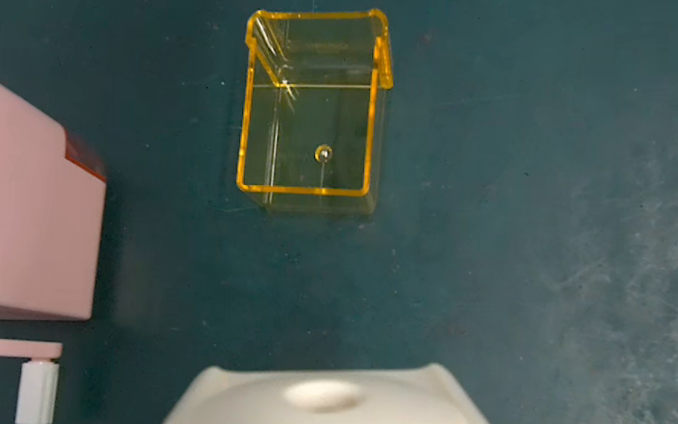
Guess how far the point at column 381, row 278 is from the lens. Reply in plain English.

7.7 in, roughly.

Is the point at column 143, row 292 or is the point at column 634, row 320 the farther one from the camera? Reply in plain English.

That would be the point at column 143, row 292.

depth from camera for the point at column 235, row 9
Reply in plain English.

Roughly 9.2 in.

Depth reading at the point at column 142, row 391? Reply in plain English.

The camera is 7.7 in from the point at column 142, row 391.

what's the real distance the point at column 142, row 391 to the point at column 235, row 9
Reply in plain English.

Somewhere around 5.7 in.

